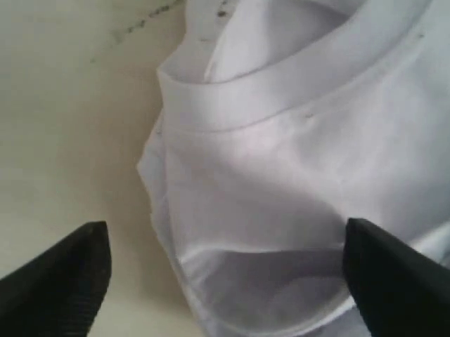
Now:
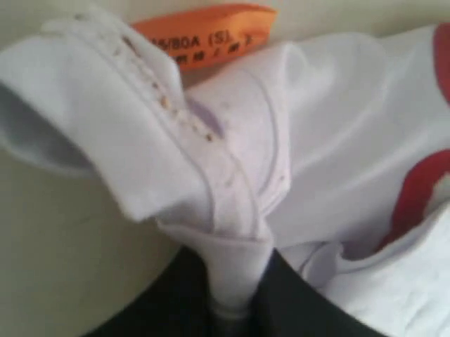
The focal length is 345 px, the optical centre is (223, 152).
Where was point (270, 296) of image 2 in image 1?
on the gripper
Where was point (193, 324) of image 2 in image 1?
on the gripper
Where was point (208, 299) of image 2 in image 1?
on the gripper
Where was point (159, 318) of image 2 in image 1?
on the gripper
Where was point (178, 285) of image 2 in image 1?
on the gripper
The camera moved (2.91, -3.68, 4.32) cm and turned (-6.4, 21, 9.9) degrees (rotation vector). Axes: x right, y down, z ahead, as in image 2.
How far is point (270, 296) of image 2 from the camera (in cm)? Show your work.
Same point in image 1: it moves with the camera, so can't triangulate
Estimated depth ≈ 7.1 cm
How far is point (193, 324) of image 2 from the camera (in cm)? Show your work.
Same point in image 1: it moves with the camera, so can't triangulate
Estimated depth ≈ 6.1 cm
